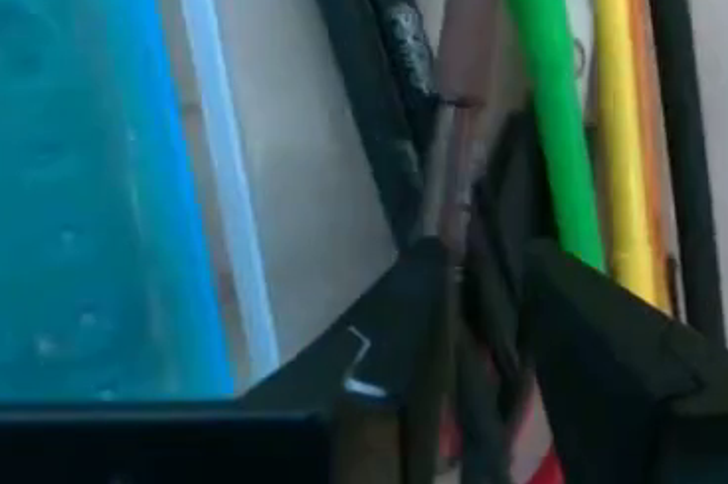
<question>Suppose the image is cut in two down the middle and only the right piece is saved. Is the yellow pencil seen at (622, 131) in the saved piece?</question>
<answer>yes</answer>
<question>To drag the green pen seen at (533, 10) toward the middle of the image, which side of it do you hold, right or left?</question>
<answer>left</answer>
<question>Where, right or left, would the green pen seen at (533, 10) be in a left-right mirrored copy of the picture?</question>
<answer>left</answer>
